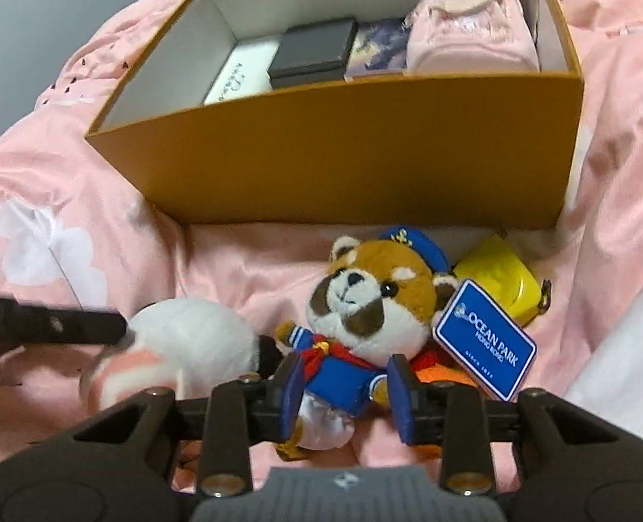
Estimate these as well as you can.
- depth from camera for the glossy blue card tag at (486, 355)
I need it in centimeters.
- 18.5 centimeters
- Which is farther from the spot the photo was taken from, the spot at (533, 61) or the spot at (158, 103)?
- The spot at (158, 103)
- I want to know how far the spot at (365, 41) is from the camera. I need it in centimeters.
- 33.3 centimeters
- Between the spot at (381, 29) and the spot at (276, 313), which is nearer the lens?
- The spot at (276, 313)
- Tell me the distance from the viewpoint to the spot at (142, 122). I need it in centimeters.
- 22.0 centimeters
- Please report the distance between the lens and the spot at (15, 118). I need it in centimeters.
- 105.6 centimeters
